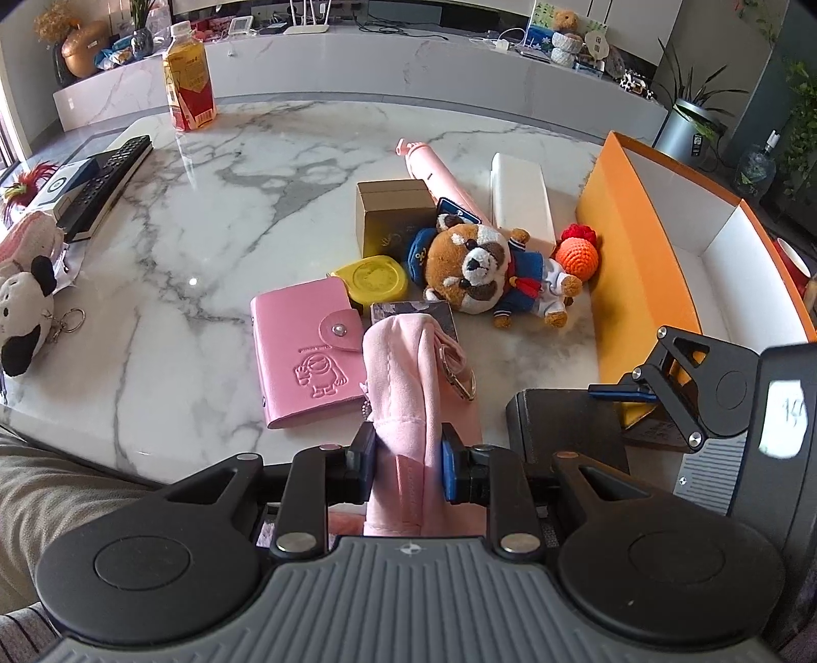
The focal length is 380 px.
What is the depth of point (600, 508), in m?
0.06
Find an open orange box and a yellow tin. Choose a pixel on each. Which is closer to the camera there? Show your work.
Open orange box: pixel (638, 244), depth ≈ 24.0 cm
Yellow tin: pixel (376, 278), depth ≈ 28.2 cm
Depths: 24.0 < 28.2
Closer: open orange box
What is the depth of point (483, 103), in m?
1.47
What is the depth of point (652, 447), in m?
0.24
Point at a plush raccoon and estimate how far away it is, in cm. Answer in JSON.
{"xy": [485, 264], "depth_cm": 25.5}
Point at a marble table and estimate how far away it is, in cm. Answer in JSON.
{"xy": [203, 213], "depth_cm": 33.6}
